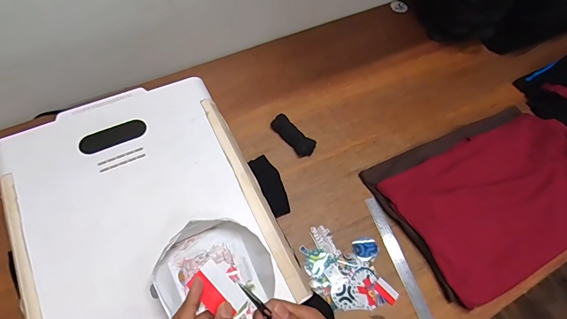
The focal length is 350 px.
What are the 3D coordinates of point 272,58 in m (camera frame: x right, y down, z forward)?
(-0.032, -0.292, 1.011)

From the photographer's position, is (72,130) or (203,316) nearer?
(203,316)

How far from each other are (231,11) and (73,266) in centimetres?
78.6

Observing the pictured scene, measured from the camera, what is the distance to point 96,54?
1063mm

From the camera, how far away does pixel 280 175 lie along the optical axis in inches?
33.52

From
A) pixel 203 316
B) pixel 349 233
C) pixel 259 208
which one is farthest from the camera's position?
pixel 349 233

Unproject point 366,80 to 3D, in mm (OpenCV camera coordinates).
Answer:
(238, -226, 1003)

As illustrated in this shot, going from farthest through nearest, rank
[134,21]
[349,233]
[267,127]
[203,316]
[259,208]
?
[134,21] > [267,127] > [349,233] > [259,208] > [203,316]

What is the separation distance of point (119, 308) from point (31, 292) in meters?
0.137

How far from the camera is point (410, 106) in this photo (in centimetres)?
98.6

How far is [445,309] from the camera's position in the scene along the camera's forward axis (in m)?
0.740

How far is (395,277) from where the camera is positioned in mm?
754

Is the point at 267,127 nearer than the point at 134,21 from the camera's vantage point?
Yes

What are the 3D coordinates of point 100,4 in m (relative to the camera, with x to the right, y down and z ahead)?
(-0.521, -0.441, 0.996)

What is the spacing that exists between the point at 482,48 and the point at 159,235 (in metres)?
1.115

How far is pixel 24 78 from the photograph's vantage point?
100.4 cm

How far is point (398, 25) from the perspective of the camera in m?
1.122

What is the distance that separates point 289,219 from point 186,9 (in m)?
0.684

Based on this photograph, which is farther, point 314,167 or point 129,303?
point 314,167

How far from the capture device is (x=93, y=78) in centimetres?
108.3

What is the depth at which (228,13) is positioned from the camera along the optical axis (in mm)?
1025

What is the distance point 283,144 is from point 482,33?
0.729m

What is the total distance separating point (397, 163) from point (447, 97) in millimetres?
300
